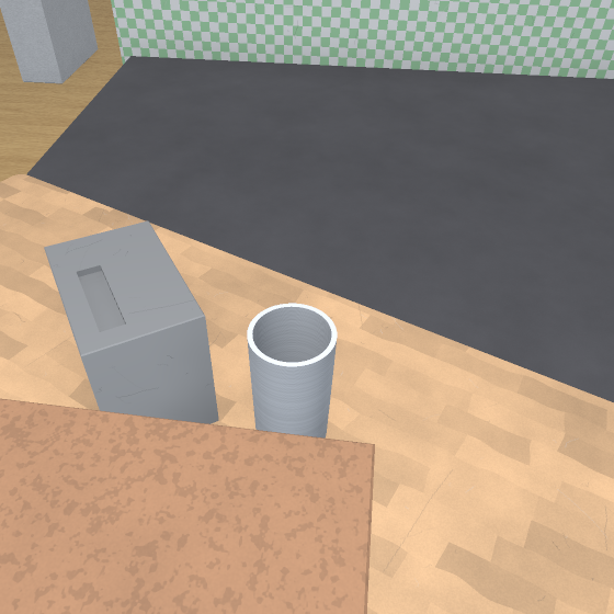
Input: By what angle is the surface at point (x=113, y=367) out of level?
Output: 90 deg
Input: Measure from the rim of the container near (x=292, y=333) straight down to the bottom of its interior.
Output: 6.4 centimeters
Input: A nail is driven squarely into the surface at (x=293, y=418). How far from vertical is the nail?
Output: 89 deg
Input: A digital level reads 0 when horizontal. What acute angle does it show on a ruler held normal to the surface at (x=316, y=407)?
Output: 1 deg
